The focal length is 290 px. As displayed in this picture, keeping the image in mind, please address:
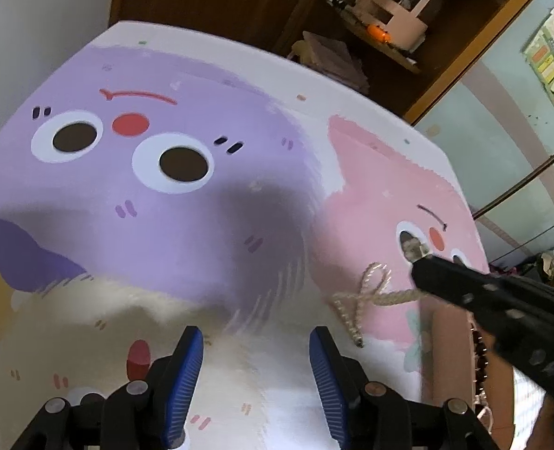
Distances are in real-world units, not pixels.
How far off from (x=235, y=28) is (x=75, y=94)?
126.5 centimetres

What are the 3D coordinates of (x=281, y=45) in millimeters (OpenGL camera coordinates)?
(40, 901, -1225)

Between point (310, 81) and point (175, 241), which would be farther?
point (310, 81)

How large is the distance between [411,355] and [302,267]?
13.3cm

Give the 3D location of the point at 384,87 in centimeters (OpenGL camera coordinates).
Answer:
(42.4, 54.7, -97.3)

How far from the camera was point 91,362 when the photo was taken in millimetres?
121

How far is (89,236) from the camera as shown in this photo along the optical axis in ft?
0.52

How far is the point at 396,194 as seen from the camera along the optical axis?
33.5cm

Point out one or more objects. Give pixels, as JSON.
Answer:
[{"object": "dark wooden cabinet", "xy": [347, 17]}]

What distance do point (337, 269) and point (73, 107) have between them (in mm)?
285

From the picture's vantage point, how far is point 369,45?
1.11m

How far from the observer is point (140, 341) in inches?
5.55

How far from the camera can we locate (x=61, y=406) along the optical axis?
53 millimetres

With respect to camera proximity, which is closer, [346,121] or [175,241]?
[175,241]

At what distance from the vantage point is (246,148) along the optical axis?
0.849 feet

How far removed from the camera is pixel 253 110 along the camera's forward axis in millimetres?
297

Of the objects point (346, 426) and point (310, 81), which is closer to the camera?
point (346, 426)

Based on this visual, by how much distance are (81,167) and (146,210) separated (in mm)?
67
